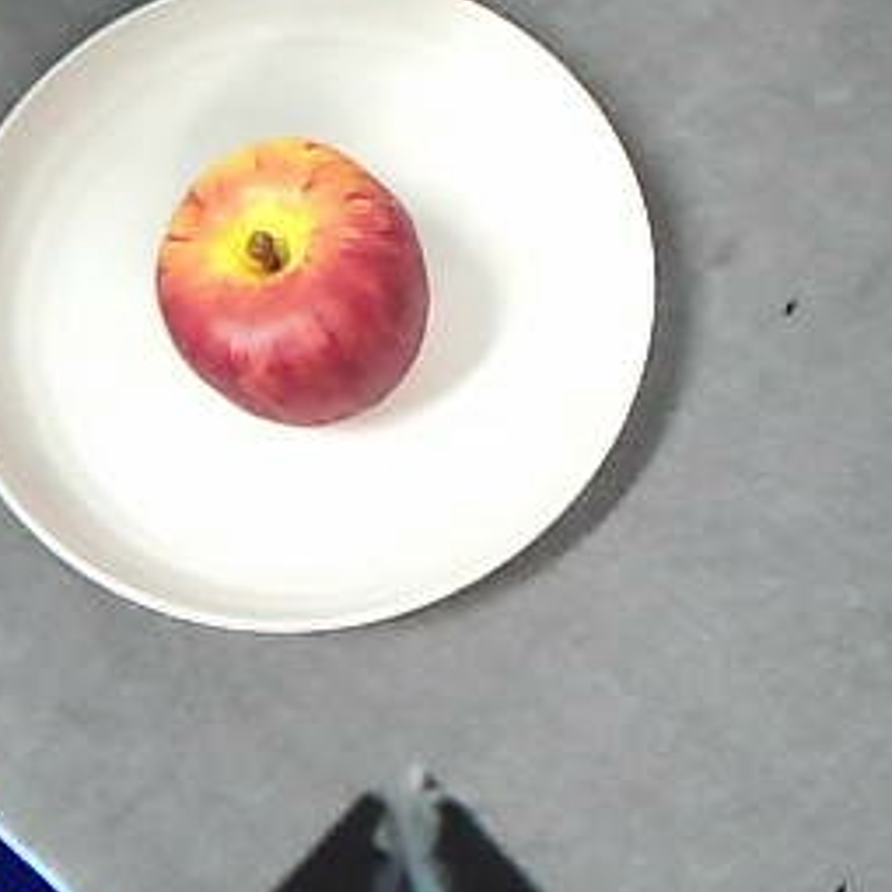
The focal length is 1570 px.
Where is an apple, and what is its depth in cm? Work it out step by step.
Location: (295, 278)
Edge pixels: (189, 189), (401, 377)
Apparent size = √((401 - 189)² + (377 - 189)²) = 283 px
Physical size ≈ 7.3 cm
Depth = focal length × physical size / apparent size = 1570 × 7.3 / 283 = 40.5 cm
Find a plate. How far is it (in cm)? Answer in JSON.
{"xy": [501, 358], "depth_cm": 45.1}
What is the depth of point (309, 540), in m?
0.439
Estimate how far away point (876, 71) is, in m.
0.475
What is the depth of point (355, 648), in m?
0.438
